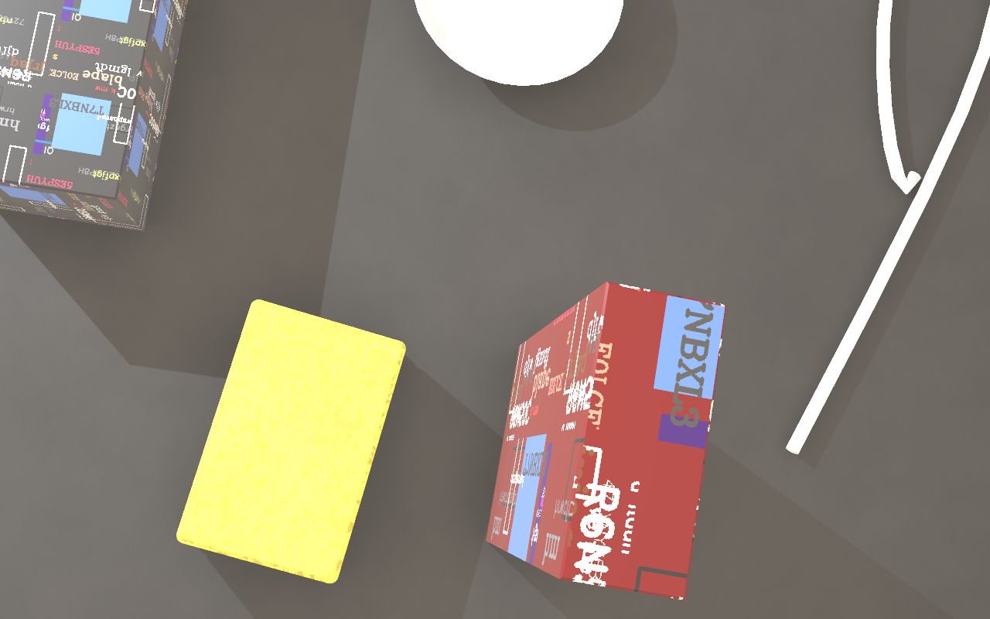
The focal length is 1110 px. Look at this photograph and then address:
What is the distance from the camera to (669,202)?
1.863ft

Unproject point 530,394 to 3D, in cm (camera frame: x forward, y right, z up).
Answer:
(47.7, 1.5, -3.6)

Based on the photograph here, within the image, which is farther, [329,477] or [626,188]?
[626,188]

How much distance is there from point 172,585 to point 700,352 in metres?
0.286

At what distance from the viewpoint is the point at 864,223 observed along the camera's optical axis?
1.902ft

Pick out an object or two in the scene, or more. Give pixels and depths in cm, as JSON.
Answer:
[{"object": "box", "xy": [610, 440], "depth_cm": 35.2}]

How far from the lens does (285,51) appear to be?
1.815 feet

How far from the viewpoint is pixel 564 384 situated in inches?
15.78

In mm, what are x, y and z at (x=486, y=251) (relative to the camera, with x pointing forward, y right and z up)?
(552, -4, 29)

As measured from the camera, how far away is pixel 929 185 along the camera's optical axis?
580 mm

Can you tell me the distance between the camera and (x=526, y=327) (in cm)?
54.9

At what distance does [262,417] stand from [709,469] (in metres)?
0.220

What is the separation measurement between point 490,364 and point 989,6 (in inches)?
13.32

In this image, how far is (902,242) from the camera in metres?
0.574

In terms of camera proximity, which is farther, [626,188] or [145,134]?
[626,188]

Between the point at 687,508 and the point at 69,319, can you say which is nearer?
the point at 687,508

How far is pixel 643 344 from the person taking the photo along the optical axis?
357mm

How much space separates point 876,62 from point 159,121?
37.1 centimetres
